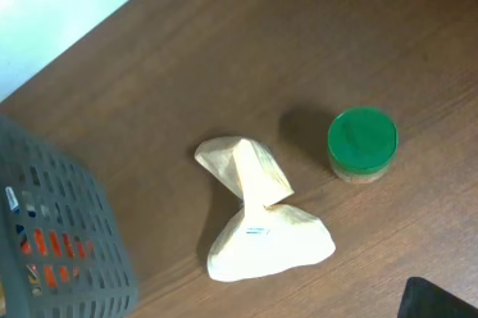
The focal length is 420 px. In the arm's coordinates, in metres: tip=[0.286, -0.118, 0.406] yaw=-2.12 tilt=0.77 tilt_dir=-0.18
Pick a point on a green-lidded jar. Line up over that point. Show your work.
Green-lidded jar: pixel (364, 137)
Where the gripper would land: (308, 274)
Error right in the image: about 0.068 m
Error up in the image: about 0.132 m
Image right, in the arm's axes = (cos(yaw), sin(yaw)) = (cos(-2.12), sin(-2.12)) = (-0.522, -0.853)
Image up, in the arm's axes = (-sin(yaw), cos(yaw)) = (0.853, -0.522)
Move = error right * image right + error up * image up = 0.068 * (-0.522, -0.853) + 0.132 * (0.853, -0.522) = (0.077, -0.127) m
New position = tip + move = (0.286, -0.118) + (0.077, -0.127) = (0.363, -0.245) m
Length of the move = sqrt(0.077^2 + (-0.127)^2) = 0.149 m
Already lined up (within 0.02 m)? 0.149 >= 0.02, so no
